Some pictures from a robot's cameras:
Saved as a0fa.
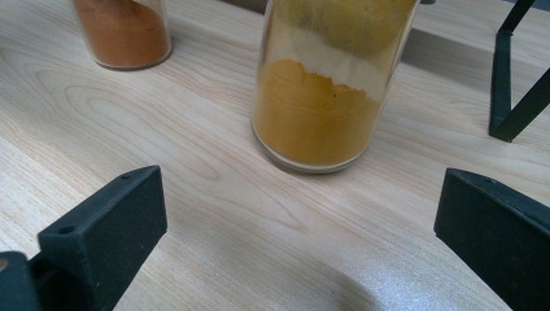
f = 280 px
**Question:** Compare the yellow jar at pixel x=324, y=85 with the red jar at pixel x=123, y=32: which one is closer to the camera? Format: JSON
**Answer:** {"value": "yellow jar"}

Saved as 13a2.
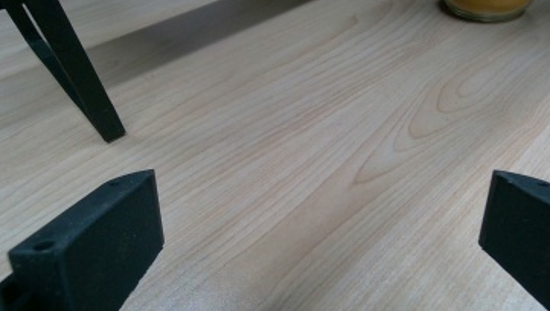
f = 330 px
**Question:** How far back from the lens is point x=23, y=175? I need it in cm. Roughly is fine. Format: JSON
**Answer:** {"value_cm": 22}

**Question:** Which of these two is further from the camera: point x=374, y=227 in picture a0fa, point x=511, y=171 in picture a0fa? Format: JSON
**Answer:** {"value": "point x=511, y=171 in picture a0fa"}

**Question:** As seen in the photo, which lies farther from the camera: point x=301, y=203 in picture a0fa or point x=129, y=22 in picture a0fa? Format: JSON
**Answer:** {"value": "point x=129, y=22 in picture a0fa"}

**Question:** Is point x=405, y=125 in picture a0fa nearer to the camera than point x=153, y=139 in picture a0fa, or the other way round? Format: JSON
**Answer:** {"value": "point x=153, y=139 in picture a0fa"}

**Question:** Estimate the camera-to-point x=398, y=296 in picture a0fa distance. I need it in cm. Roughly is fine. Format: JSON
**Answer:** {"value_cm": 10}

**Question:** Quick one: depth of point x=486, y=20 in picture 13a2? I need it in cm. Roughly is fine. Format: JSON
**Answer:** {"value_cm": 33}

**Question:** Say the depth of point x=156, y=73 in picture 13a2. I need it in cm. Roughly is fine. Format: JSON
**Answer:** {"value_cm": 31}

